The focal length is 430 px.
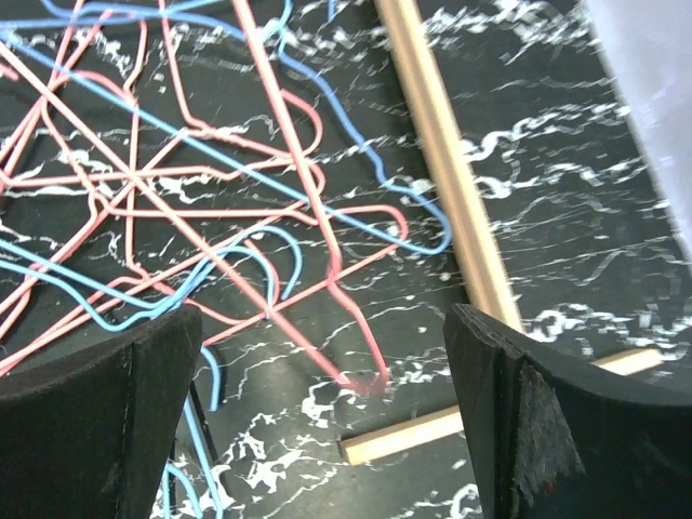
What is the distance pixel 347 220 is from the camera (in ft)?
1.093

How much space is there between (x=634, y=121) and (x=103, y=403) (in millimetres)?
526

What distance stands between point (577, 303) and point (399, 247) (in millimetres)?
169

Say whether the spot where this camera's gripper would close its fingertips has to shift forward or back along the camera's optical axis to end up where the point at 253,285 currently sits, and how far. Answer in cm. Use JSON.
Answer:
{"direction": "forward", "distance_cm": 16.7}

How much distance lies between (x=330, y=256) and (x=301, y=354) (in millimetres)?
78

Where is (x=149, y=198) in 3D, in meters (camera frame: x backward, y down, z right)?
(-0.315, -0.048, -0.147)

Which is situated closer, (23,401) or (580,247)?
(23,401)

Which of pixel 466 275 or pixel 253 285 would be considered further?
pixel 466 275

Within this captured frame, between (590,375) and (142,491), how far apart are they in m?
0.105

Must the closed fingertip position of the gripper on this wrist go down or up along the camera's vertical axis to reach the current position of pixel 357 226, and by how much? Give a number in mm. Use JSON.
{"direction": "up", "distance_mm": 46}

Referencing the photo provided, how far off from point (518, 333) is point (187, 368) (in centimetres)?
9.9

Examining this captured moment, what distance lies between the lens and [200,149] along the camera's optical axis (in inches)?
13.07

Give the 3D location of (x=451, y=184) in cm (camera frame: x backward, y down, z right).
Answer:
(-34.4, -6.4, 8.5)

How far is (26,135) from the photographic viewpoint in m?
0.301

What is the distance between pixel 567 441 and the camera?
0.241 feet

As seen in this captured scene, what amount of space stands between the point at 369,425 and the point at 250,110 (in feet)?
0.871

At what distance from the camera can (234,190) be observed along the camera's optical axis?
331 millimetres

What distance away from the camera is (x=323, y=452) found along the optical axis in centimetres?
29.8

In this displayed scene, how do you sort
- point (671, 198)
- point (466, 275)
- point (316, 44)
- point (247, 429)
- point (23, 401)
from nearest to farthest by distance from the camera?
point (23, 401) → point (247, 429) → point (466, 275) → point (316, 44) → point (671, 198)

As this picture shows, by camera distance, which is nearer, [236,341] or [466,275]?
[236,341]

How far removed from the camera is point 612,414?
6.1cm

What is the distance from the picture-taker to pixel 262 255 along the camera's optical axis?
12.64 inches

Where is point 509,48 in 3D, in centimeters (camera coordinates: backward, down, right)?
(-42.7, -21.8, 16.5)

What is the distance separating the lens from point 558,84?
0.429m

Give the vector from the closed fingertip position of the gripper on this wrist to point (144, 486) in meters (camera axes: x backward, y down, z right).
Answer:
(0.046, 0.038, -0.042)

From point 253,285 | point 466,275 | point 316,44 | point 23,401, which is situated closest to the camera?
point 23,401

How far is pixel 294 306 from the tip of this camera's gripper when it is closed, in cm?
17.3
